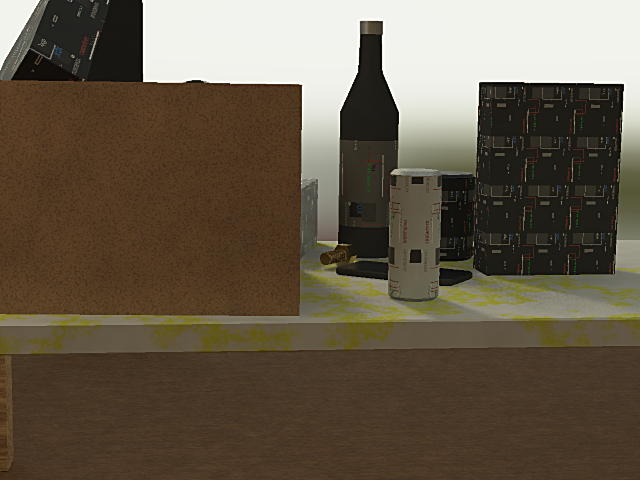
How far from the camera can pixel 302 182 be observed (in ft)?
5.035

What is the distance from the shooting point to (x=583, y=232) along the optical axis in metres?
1.356

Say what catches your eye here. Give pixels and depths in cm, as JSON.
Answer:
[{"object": "bolt", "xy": [339, 255], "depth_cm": 139.1}, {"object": "can", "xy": [414, 234], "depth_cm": 116.5}]

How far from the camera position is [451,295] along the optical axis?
121.8cm

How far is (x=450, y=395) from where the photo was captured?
3.855 meters

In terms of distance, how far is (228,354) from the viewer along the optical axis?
172.94 inches

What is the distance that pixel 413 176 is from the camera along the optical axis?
1158 millimetres

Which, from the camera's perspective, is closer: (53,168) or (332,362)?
(53,168)

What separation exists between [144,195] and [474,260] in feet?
1.572

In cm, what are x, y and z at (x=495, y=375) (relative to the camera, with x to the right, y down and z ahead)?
(63.2, 48.8, 413.0)

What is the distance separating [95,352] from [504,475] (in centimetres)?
219.4

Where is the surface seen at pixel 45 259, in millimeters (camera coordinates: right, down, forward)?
(-259, 18, 1083)

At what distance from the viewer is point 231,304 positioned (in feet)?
3.591

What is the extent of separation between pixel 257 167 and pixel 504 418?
2673mm

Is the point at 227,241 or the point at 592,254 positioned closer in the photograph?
the point at 227,241

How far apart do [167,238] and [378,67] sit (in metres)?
0.488

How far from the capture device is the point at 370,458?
3194mm

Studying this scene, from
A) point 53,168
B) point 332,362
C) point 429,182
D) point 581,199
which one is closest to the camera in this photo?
point 53,168
